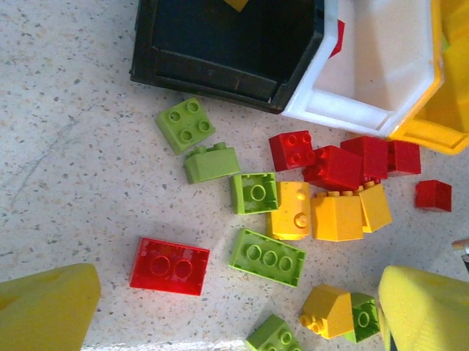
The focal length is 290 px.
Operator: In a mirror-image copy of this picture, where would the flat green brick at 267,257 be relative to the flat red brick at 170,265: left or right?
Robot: left
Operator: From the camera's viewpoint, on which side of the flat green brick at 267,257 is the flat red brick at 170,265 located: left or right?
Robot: left
